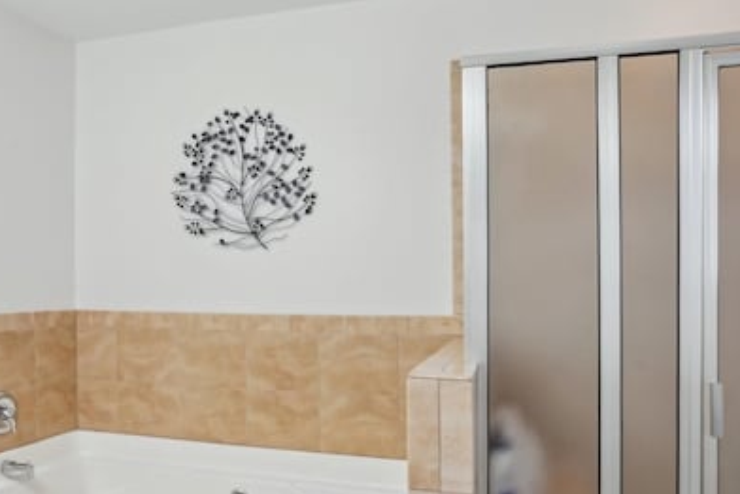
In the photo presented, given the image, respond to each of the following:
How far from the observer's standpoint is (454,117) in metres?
2.57

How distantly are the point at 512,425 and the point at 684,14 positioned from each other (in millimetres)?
1562

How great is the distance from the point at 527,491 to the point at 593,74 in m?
1.09

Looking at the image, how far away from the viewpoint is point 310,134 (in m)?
2.71

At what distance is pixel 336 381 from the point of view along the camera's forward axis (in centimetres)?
266

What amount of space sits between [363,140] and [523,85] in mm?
951

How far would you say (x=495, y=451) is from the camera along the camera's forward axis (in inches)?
69.8

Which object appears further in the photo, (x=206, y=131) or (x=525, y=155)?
(x=206, y=131)

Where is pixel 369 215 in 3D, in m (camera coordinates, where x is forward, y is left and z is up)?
(2.65, 0.01, 0.12)

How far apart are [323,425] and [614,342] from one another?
1.32 meters

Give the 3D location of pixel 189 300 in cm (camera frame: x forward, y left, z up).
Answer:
(284, 79, -24)

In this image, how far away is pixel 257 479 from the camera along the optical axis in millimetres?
2671

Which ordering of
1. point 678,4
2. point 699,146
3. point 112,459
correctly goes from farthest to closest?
point 112,459, point 678,4, point 699,146

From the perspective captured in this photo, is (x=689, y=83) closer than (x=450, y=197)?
Yes

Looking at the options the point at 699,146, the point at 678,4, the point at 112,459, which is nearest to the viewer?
the point at 699,146

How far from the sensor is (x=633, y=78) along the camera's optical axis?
69.4 inches

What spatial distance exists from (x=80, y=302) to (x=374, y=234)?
144 centimetres

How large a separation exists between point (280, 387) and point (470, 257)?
4.05ft

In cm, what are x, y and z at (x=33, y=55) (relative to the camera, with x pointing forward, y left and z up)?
(277, 144, 82)

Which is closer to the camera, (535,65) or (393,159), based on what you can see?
(535,65)

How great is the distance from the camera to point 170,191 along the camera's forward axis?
114 inches

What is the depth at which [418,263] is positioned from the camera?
8.51 feet

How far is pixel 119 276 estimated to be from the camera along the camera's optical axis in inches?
116
